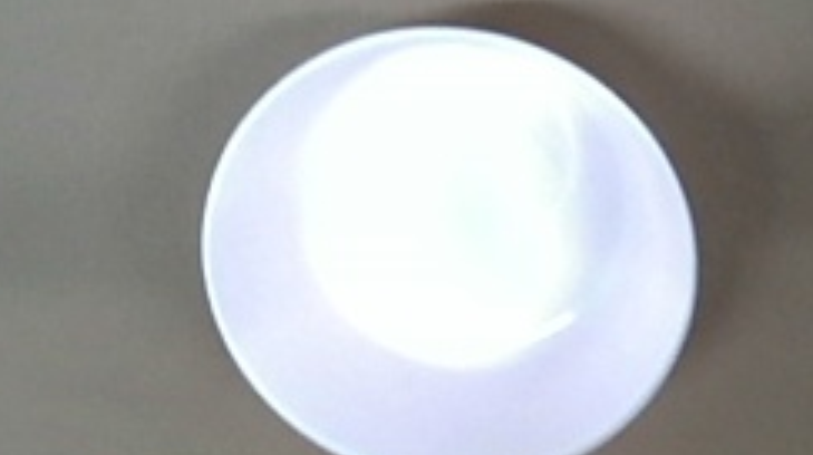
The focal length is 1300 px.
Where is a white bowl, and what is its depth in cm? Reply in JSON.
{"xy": [446, 242], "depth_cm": 35.4}
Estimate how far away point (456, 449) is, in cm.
33.8
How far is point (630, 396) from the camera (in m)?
0.324
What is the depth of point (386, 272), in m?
0.356
